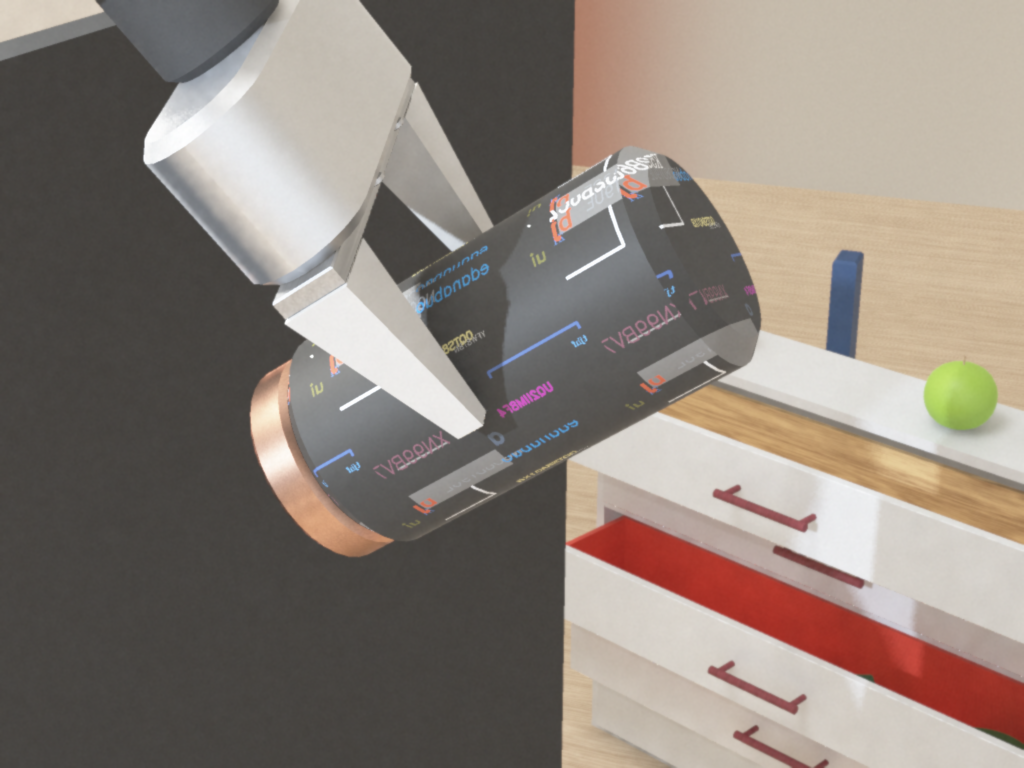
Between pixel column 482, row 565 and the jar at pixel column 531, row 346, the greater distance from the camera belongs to pixel column 482, row 565.
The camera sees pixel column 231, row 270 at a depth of 0.768 m.
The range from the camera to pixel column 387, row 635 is 1.002 m.
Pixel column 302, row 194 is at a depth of 0.429 m.
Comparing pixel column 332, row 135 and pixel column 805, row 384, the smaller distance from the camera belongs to pixel column 332, row 135.
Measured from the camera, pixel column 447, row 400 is 0.466 m away.
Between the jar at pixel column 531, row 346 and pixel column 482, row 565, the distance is 0.684 m.
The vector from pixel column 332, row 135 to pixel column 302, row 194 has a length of 0.023 m.
